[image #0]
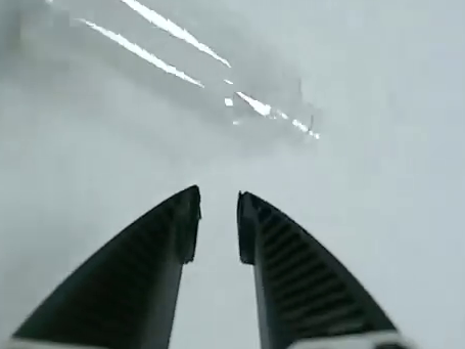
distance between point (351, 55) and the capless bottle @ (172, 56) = 8.1 cm
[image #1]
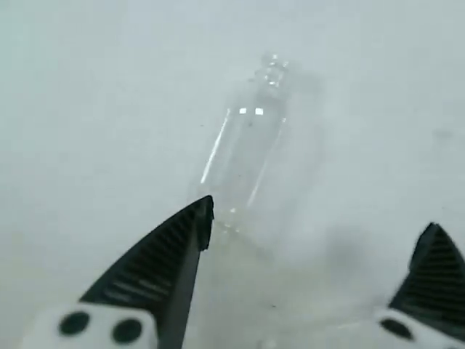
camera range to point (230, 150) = 20.4 cm
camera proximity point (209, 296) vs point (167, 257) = Point (167, 257)
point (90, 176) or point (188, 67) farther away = Point (90, 176)
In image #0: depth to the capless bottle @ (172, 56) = 18.3 cm
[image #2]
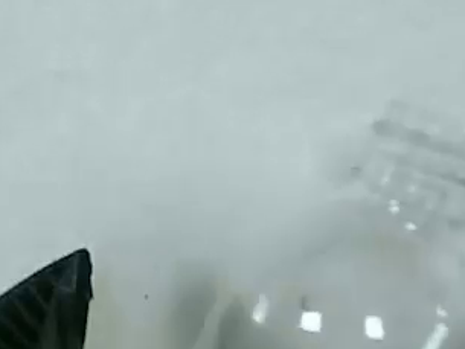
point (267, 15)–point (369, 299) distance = 5.6 cm
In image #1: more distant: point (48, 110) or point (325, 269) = Point (48, 110)
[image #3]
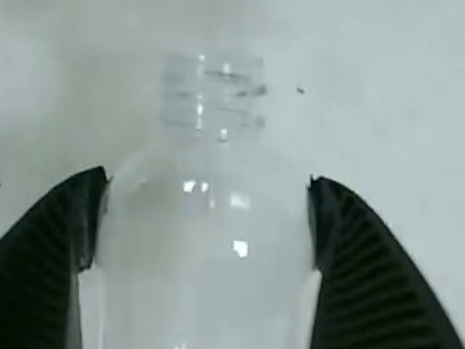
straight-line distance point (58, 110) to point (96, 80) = 1.3 cm
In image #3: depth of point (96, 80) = 16.4 cm
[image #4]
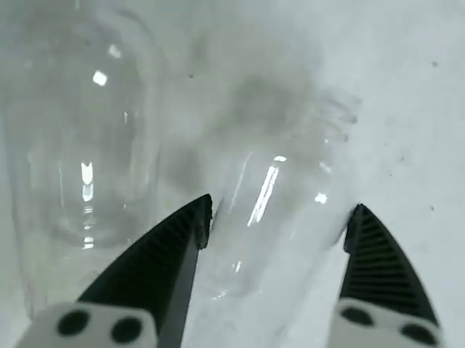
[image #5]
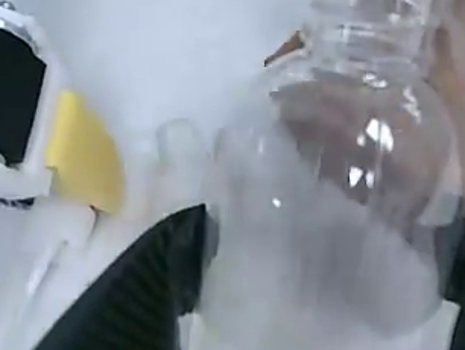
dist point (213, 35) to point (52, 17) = 9.0 cm
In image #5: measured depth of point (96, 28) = 33.6 cm
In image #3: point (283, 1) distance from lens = 15.7 cm
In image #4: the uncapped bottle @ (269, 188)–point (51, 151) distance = 8.4 cm
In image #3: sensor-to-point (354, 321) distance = 9.7 cm
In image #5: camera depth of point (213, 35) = 30.8 cm
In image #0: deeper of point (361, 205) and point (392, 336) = Point (361, 205)
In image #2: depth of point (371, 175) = 12.9 cm
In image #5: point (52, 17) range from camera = 35.1 cm
